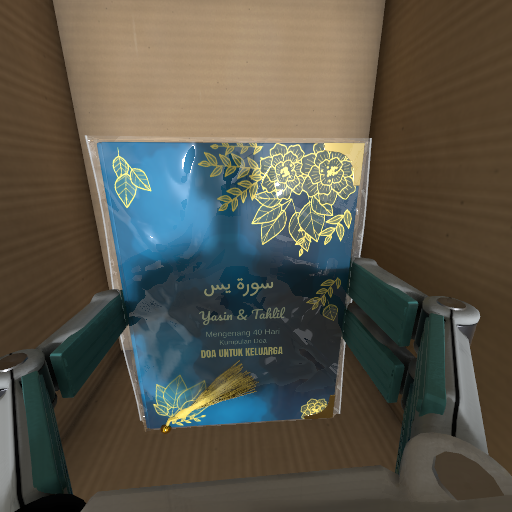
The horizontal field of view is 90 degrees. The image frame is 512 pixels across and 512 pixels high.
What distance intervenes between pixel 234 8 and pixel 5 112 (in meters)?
0.188

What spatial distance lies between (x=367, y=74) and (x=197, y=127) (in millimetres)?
164

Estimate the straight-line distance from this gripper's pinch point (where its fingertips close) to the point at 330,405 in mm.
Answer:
84

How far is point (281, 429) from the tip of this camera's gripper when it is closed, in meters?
0.144

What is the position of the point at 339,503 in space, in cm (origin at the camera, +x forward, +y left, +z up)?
(3.3, -1.1, -3.2)

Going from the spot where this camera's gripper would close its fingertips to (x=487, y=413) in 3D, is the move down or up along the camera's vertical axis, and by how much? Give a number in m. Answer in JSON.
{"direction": "down", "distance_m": 0.060}

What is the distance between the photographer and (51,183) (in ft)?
0.636

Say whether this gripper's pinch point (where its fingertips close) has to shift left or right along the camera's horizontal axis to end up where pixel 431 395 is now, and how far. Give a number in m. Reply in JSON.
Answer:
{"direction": "right", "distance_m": 0.043}

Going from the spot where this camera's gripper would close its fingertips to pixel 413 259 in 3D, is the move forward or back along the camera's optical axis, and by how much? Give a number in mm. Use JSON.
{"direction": "forward", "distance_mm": 63}

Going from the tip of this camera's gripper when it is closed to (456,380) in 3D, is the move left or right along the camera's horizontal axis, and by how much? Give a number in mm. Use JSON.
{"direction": "right", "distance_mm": 50}

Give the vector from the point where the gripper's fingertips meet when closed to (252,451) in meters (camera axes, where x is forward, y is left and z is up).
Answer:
(0.062, -0.006, -0.122)

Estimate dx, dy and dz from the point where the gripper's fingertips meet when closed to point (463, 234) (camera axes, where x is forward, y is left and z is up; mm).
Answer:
(20, -130, 37)

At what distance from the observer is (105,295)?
0.116 m

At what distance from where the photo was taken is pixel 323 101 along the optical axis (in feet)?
0.777

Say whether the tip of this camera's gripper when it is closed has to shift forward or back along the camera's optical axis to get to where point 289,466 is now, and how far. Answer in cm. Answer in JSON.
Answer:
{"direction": "forward", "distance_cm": 5.3}

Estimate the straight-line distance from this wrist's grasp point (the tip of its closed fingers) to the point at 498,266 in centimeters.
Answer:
13.4

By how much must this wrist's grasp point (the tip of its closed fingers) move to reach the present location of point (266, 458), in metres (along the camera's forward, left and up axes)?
(0.058, -0.016, -0.124)

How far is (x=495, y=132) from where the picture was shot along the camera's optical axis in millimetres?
128

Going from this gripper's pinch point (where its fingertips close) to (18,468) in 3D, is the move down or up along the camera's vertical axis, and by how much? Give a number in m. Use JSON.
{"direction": "down", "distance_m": 0.016}

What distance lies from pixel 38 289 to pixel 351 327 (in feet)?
0.681
